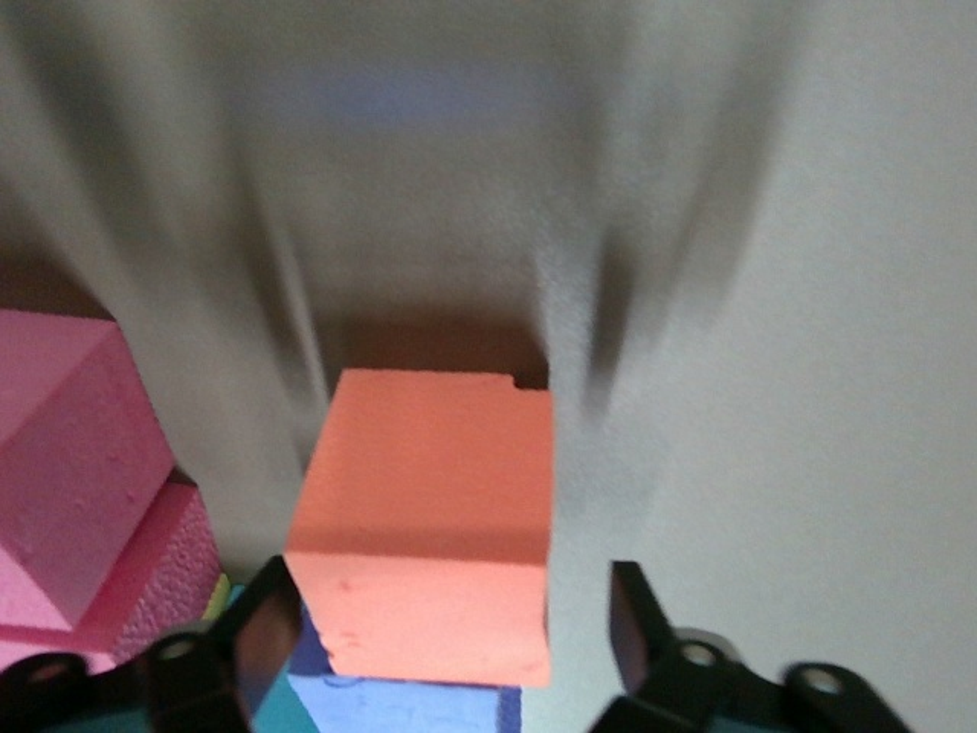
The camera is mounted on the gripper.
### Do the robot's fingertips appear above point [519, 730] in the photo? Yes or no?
yes

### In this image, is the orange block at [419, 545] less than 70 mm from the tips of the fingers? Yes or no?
yes

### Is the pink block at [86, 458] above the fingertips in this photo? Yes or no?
yes

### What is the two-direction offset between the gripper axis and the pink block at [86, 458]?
left by 98 mm; up by 40 mm

